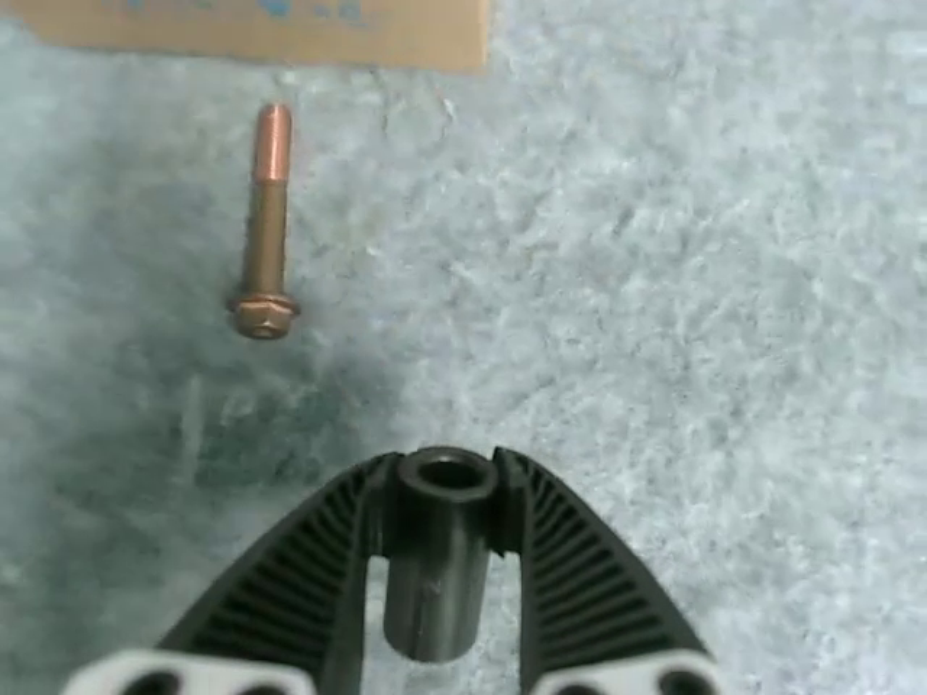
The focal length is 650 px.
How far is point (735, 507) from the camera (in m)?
0.18
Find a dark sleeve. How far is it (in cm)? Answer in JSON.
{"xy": [436, 556], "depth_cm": 11.0}
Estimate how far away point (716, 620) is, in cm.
17.4
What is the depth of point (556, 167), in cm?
20.3
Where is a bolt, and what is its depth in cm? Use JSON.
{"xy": [264, 217], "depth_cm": 19.6}
